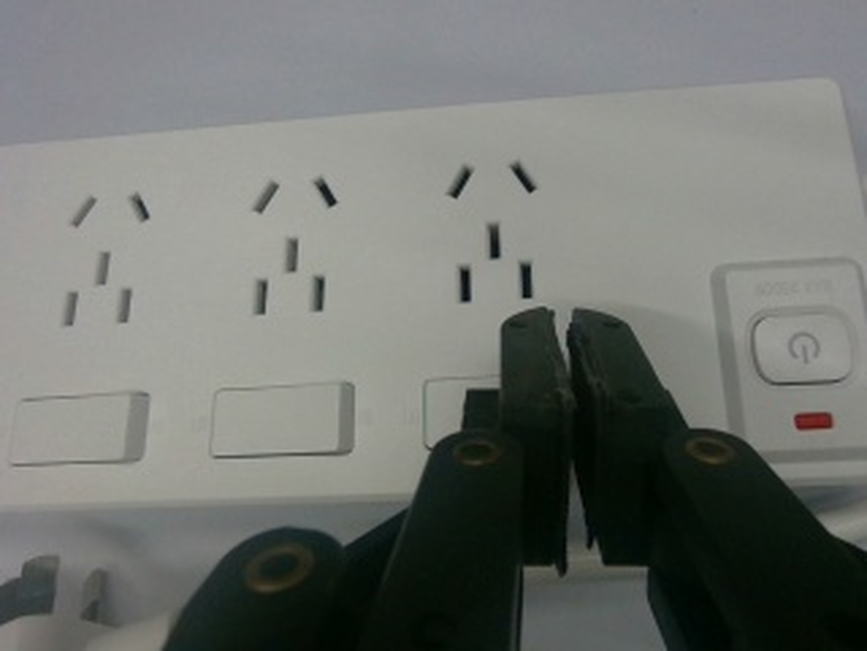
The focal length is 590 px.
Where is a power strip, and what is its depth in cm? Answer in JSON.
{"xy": [228, 294], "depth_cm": 12.6}
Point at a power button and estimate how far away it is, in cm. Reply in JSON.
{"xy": [803, 343], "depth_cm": 11.1}
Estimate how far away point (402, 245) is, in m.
0.12
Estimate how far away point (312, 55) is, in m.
0.17
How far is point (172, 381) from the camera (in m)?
0.12
